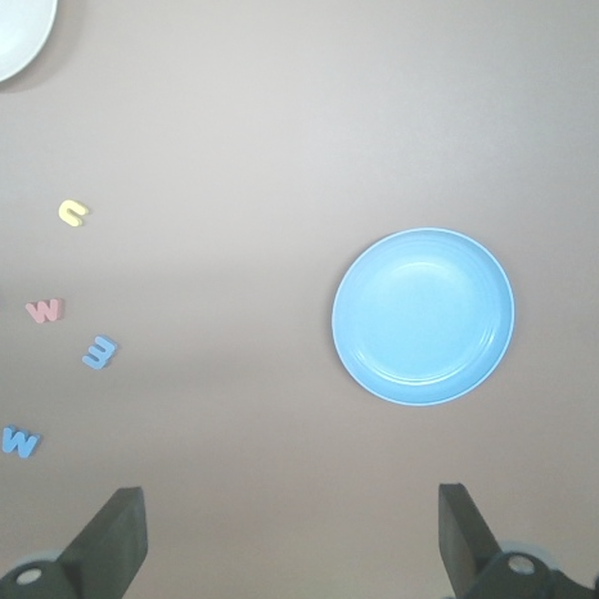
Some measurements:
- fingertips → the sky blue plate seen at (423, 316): 412 millimetres.
